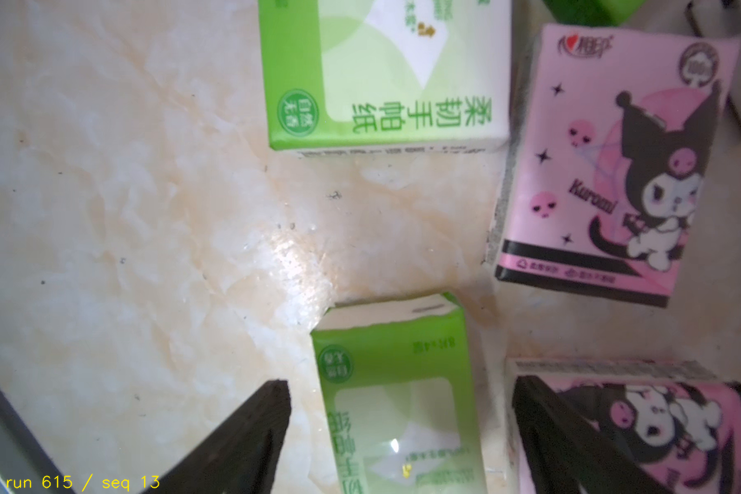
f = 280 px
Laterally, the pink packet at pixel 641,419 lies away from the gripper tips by 3 inches right.
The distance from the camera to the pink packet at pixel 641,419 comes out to 4 inches.
